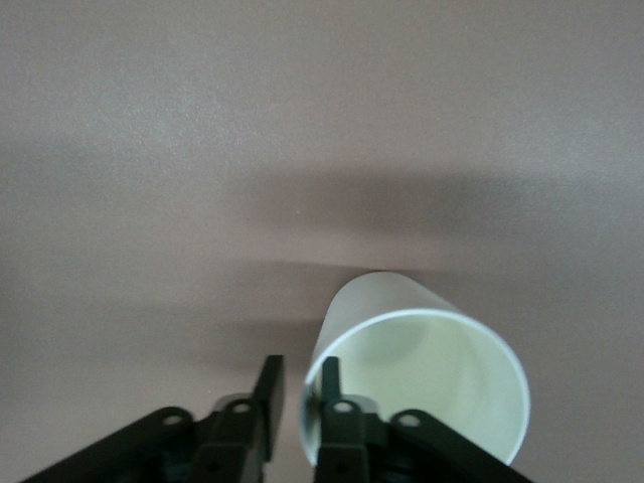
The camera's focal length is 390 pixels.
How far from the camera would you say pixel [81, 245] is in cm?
19.6
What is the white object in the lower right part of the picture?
A white cup
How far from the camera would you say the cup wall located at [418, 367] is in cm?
20.6
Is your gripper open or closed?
Your gripper is open, with a gap between its two fingers.
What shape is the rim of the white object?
The rim is round.
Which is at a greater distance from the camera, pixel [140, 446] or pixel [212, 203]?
pixel [212, 203]
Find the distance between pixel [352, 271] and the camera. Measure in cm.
20.3
